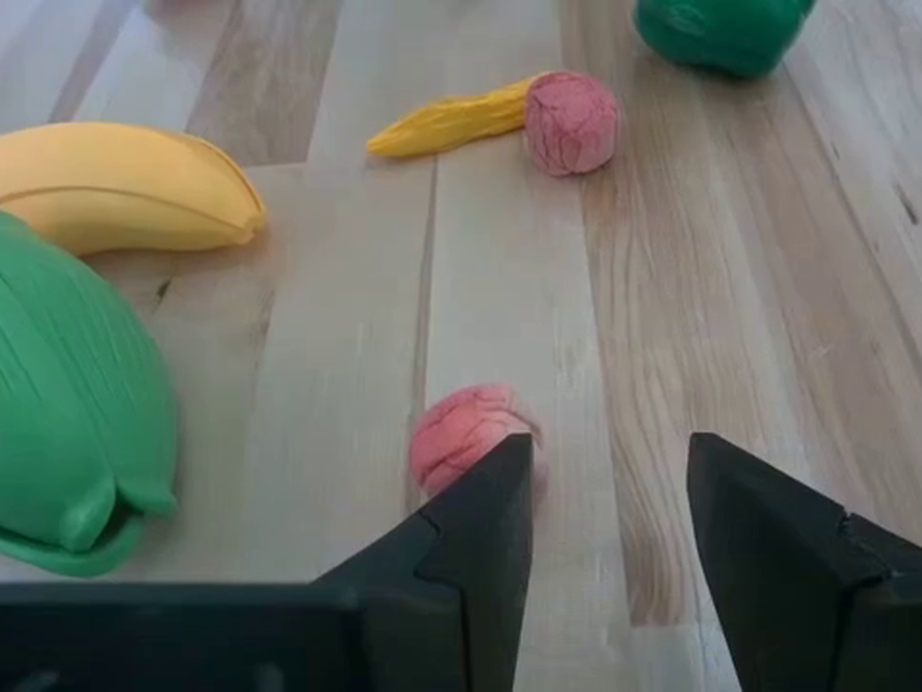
If a wipe transition reveals the image starting from the right edge, is the gripper revealed after or before the banana?
before
On which side should I place a label so it sits over the banana, right or left?
left
